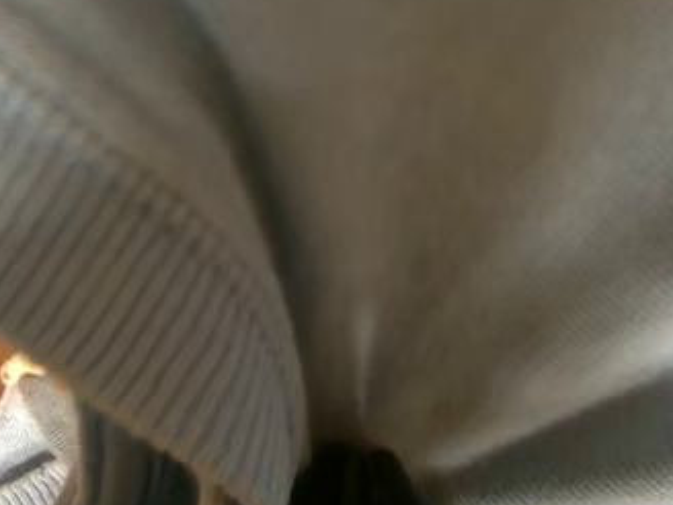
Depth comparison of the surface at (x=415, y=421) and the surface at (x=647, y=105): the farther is the surface at (x=415, y=421).
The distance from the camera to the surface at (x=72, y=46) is 8 cm.
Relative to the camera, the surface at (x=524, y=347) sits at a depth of 8 cm.
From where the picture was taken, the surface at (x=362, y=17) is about 7 cm away.
